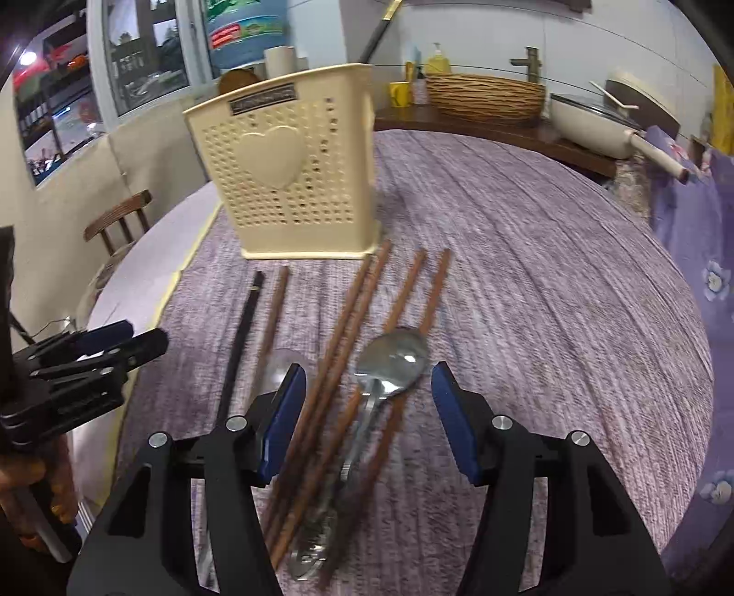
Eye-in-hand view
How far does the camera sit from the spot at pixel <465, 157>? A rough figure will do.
Close to 40 centimeters.
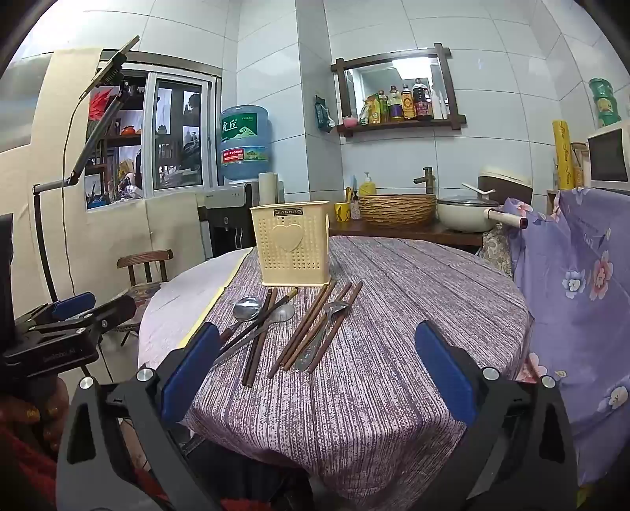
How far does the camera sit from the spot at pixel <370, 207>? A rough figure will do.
Close to 102 centimeters.
